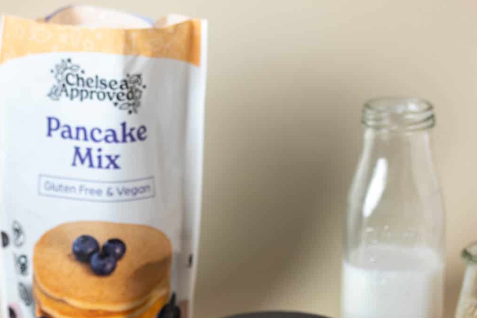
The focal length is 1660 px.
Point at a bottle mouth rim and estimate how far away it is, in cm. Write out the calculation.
Pixel: (398, 114)
Edges: (361, 113), (433, 114)
Size in the image = sqrt((433 - 361)^2 + (114 - 113)^2) = 72 px
Physical size ≈ 4.3 cm
Depth = focal length * physical size / size in the image = 1660 * 4.3 / 72 = 99.1 cm
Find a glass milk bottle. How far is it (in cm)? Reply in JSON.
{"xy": [395, 224], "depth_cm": 102.2}
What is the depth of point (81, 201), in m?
0.968
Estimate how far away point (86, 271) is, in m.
0.976
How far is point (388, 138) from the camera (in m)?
1.008
